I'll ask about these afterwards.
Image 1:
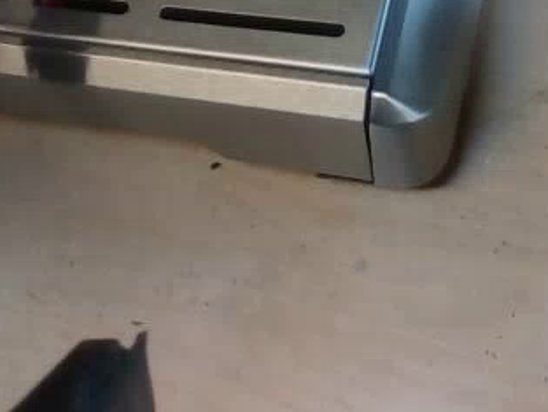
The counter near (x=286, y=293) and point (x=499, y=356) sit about 3.1 inches from each other.
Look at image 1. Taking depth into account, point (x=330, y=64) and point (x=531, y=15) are 3.8 inches apart.
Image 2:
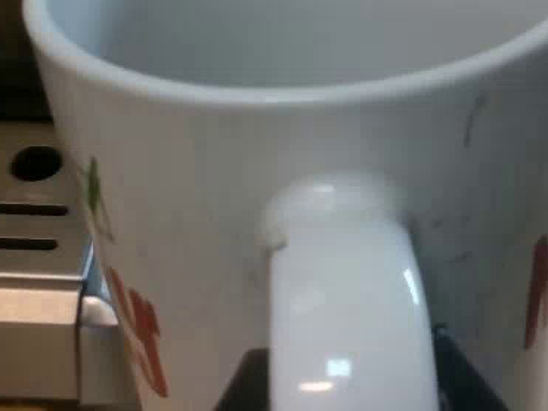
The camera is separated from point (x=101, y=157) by 4.5 inches.
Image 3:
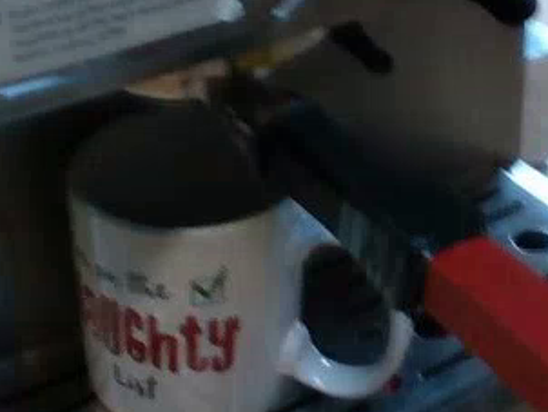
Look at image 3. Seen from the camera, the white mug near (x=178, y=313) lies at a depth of 14.3 inches.
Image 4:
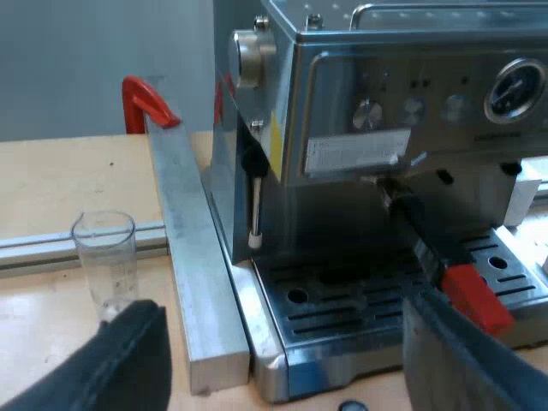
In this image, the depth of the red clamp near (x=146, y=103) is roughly 28.0 inches.
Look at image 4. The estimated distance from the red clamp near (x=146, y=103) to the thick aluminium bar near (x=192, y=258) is 11.4 inches.
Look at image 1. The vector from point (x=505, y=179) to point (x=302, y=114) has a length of 3.3 inches.
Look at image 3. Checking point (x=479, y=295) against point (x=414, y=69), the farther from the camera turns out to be point (x=414, y=69).
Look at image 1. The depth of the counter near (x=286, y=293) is 15.4 inches.
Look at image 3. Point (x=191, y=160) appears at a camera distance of 15.4 inches.
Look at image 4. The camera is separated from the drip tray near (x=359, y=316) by 18.7 inches.
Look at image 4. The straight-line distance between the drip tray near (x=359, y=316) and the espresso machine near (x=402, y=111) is 8.5 inches.
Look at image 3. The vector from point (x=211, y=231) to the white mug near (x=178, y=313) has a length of 1.3 inches.
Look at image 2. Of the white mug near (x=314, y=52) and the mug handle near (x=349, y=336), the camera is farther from the white mug.
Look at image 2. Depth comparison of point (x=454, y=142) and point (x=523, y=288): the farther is point (x=523, y=288).
